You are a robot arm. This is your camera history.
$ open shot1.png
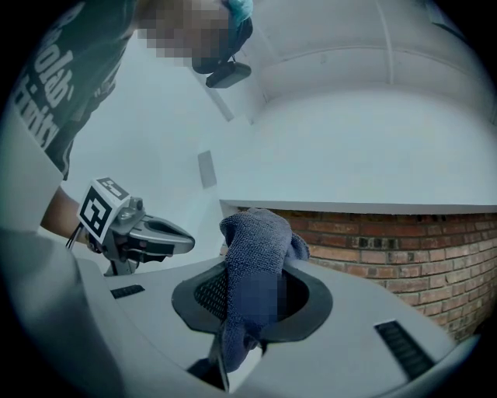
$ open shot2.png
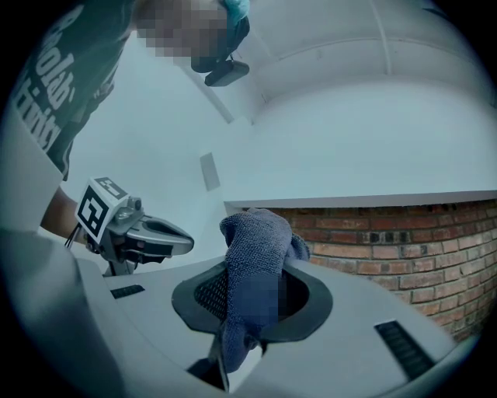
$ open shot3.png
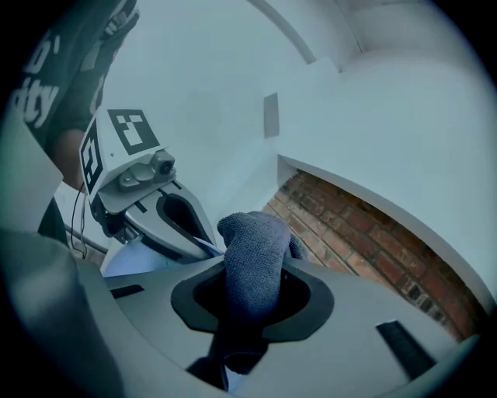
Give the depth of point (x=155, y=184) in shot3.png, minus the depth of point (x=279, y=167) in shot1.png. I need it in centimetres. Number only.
-48.5
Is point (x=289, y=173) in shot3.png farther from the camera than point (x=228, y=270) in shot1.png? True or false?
True
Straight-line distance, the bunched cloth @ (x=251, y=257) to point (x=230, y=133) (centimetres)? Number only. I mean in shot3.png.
64.7
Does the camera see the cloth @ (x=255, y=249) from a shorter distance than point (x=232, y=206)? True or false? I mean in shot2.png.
True
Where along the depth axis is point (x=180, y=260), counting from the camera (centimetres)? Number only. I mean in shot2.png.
52.7
